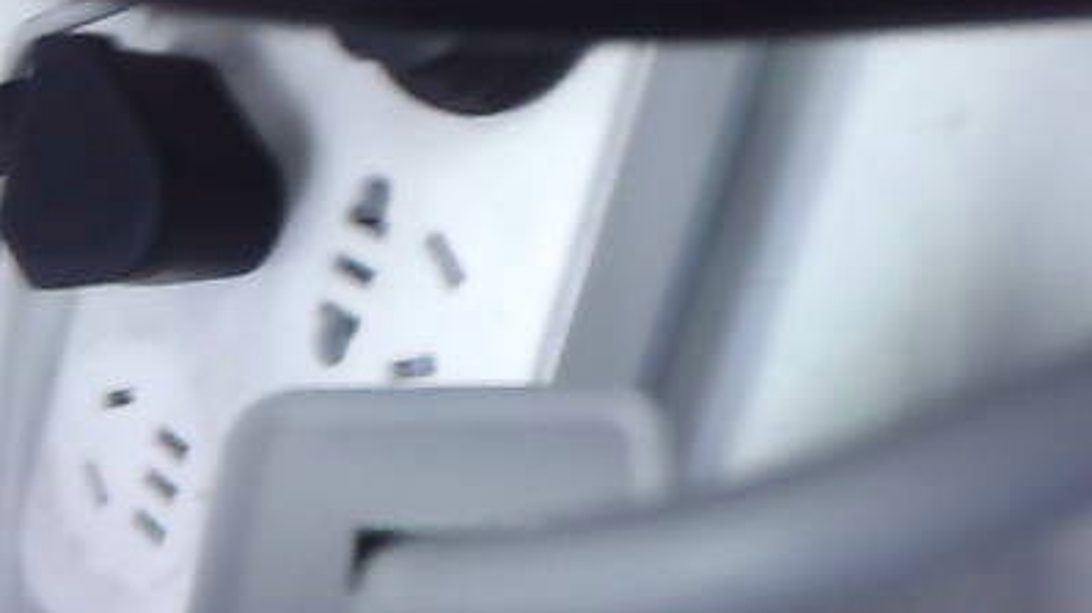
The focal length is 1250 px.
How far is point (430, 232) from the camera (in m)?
0.148
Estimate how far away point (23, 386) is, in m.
0.247
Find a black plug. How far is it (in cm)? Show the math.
Position in the image: (133, 160)
Edges: (120, 46), (134, 282)
Apparent span = √((134 − 120)² + (282 − 46)²) = 236 px
True span ≈ 3.1 cm
Depth = focal length × true span / apparent span = 1250 × 3.1 / 236 = 16.4 cm
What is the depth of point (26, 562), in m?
0.201
